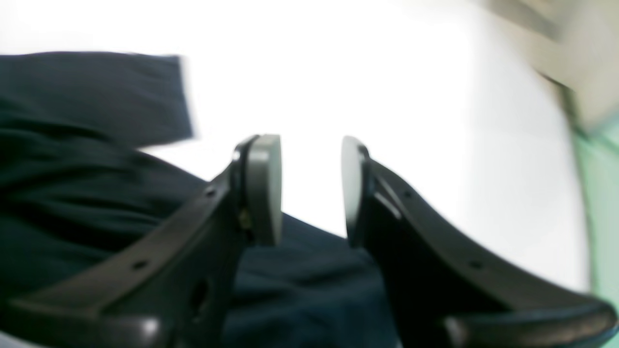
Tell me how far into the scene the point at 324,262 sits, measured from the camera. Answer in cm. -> Around 19.7 cm.
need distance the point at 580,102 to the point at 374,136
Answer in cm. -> Looks like 32.7 cm.
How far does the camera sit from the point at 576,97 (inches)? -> Approximately 14.4 in.
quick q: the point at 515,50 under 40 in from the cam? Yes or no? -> Yes
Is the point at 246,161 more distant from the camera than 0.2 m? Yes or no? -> No
